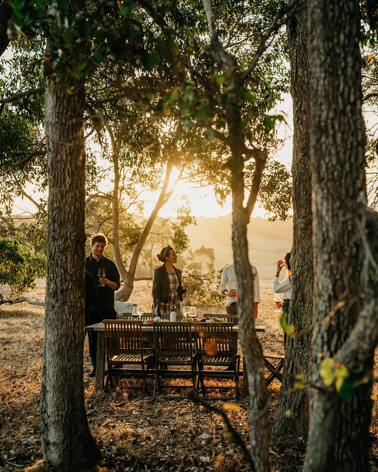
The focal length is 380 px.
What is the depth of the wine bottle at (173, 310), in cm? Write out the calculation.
Edge pixels: (173, 297), (173, 321)
True size ≈ 34.3 cm
Size in pixels = 321 − 297 = 24 px
Distance from the camera = focal length × true size / size in pixels = 380 × 34.3 / 24 = 543.1 cm
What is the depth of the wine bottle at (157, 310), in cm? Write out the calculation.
Edge pixels: (157, 299), (157, 321)
True size ≈ 33.2 cm
Size in pixels = 321 − 299 = 22 px
Distance from the camera = focal length × true size / size in pixels = 380 × 33.2 / 22 = 573.5 cm
